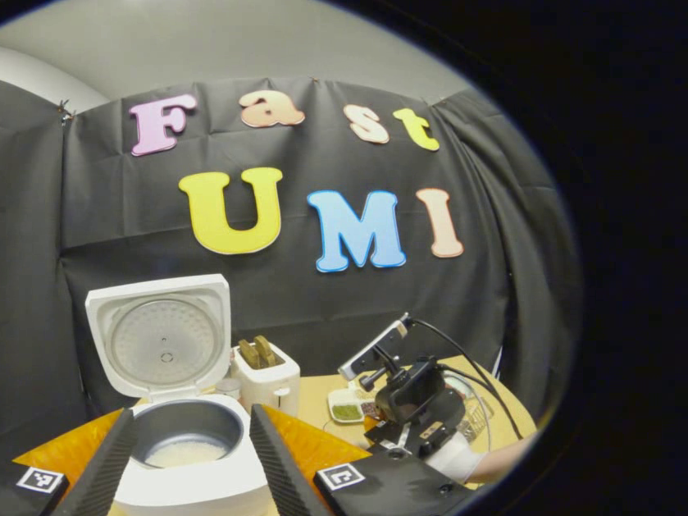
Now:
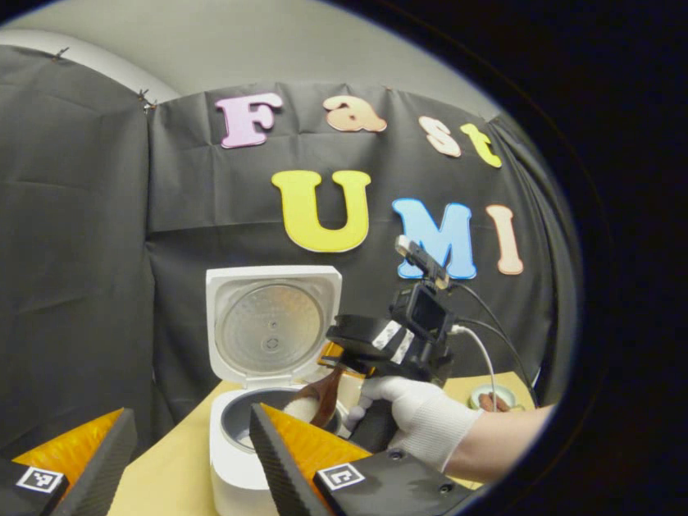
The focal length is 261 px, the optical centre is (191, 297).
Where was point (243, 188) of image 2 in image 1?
[152, 195]
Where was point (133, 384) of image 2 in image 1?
[64, 400]
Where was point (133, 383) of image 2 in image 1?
[63, 399]
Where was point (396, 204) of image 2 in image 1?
[311, 198]
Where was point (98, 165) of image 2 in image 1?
[9, 184]
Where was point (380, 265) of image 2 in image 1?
[297, 261]
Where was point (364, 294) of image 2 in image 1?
[283, 292]
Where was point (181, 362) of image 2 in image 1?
hidden
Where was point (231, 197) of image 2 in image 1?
[140, 206]
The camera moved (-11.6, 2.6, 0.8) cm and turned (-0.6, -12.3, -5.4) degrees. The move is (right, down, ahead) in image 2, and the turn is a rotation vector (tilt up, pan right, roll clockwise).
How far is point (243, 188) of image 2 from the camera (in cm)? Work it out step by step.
In image 1: (152, 195)
Lens distortion: too large to triangulate
Depth ~ 93.2 cm
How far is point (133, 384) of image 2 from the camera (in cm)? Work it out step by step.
In image 1: (64, 400)
Lens distortion: too large to triangulate
Depth ~ 98.4 cm
